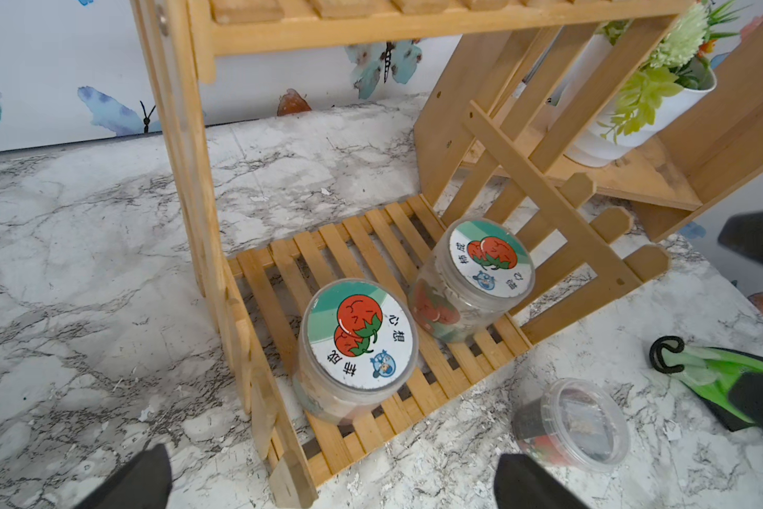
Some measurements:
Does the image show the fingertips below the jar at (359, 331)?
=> Yes.
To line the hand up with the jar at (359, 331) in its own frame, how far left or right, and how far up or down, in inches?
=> Right by 0.8 in, down by 2.3 in.
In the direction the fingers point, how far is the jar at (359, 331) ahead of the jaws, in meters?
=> 0.135 m.
